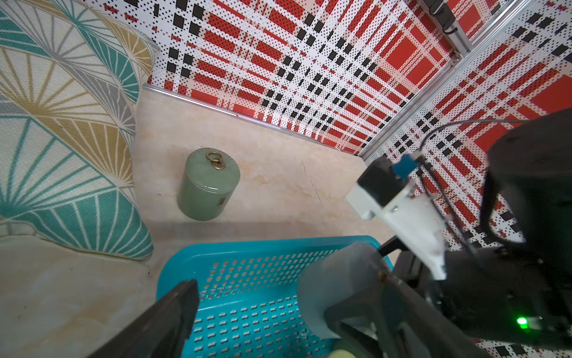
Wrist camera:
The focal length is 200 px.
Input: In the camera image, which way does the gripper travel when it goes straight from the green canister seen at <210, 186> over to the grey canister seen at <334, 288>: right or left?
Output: right
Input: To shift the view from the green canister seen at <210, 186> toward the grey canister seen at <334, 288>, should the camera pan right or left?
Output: right
